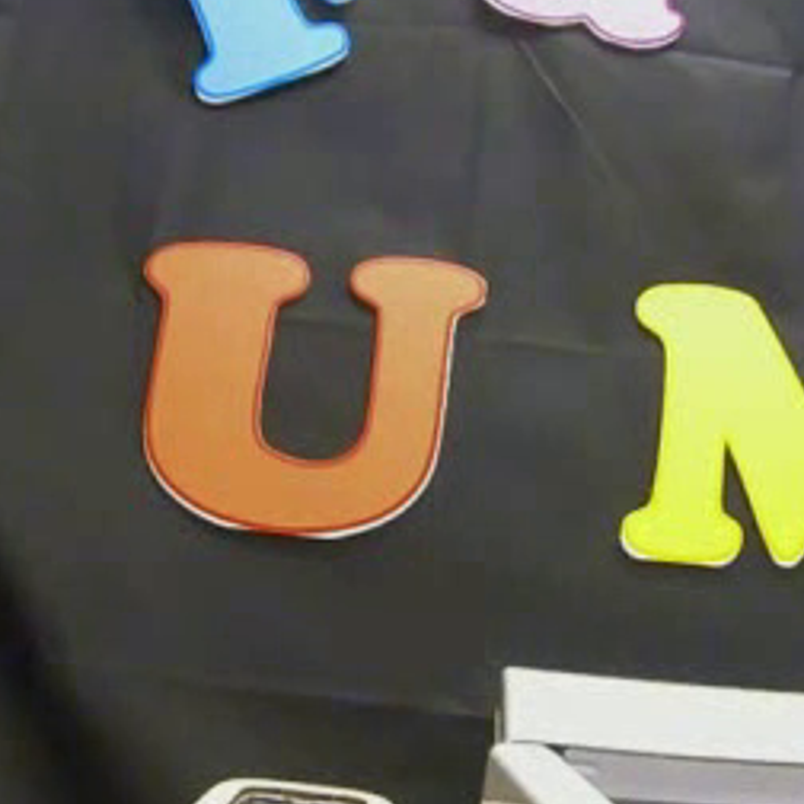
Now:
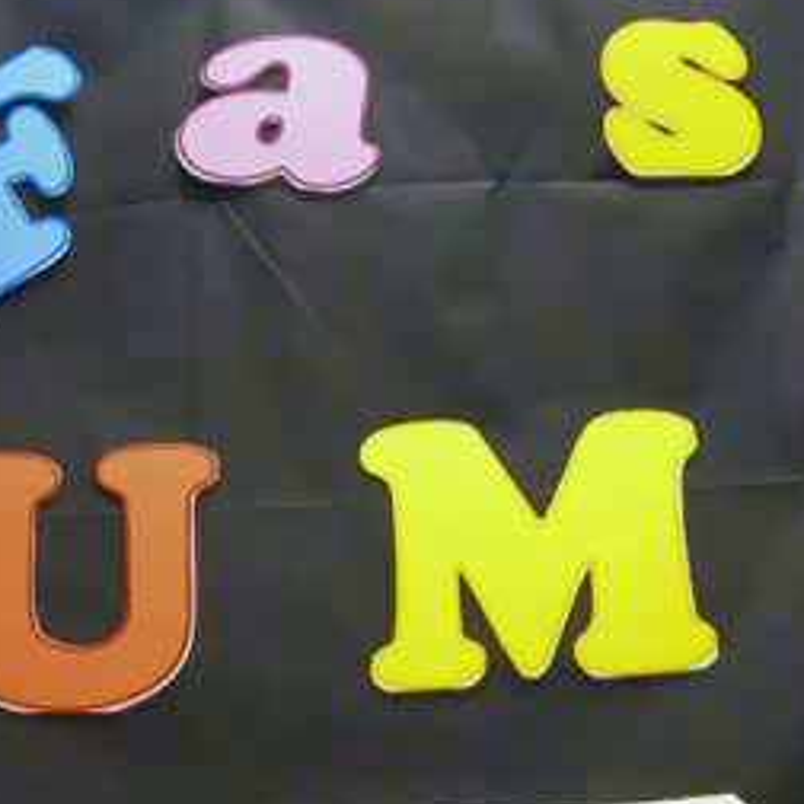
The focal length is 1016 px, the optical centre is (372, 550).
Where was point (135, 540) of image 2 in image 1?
[385, 356]
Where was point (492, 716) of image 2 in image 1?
[738, 601]
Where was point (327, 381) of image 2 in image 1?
[609, 228]
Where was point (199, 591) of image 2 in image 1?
[446, 421]
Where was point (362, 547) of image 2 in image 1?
[627, 401]
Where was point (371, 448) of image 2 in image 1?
[648, 302]
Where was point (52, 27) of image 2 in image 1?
out of view
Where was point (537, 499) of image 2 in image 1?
out of view
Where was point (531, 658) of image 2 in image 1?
[786, 546]
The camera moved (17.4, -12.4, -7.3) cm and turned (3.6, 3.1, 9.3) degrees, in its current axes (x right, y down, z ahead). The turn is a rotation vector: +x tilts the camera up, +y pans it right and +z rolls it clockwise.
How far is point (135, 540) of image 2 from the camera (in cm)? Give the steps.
Same point in image 1: (385, 356)
Lens distortion: too large to triangulate
Estimated depth ≈ 98.8 cm
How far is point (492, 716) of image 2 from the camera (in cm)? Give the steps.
Same point in image 1: (738, 601)
Lens distortion: too large to triangulate
Estimated depth ≈ 95.2 cm
